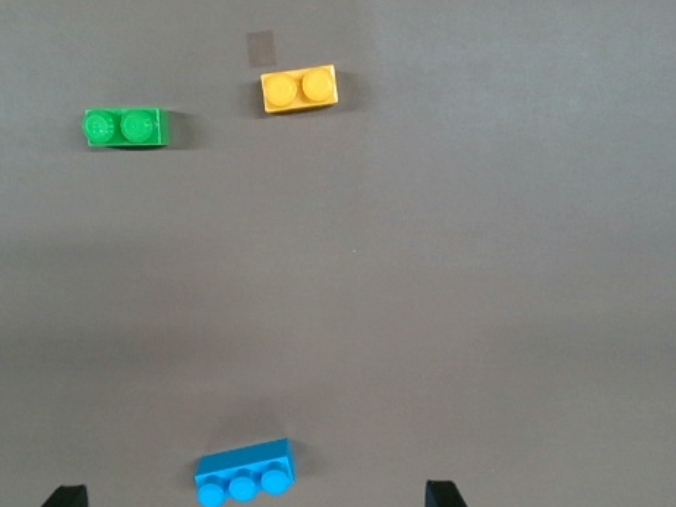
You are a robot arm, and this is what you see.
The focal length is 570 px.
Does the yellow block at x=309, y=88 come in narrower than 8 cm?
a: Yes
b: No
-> a
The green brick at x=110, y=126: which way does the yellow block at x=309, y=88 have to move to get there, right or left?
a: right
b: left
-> b
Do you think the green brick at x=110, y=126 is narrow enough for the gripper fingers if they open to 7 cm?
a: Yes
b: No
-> a
